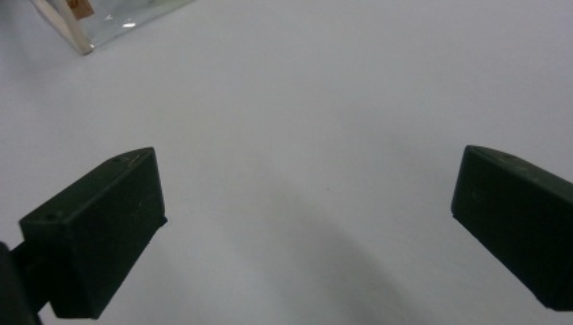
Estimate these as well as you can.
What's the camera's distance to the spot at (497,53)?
It's 0.22 meters away.
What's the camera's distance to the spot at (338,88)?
It's 0.21 meters away.
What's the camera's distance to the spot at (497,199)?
It's 0.07 meters away.
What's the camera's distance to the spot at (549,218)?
It's 0.06 meters away.
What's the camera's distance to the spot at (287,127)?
It's 0.20 meters away.
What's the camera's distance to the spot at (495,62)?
It's 0.21 meters away.
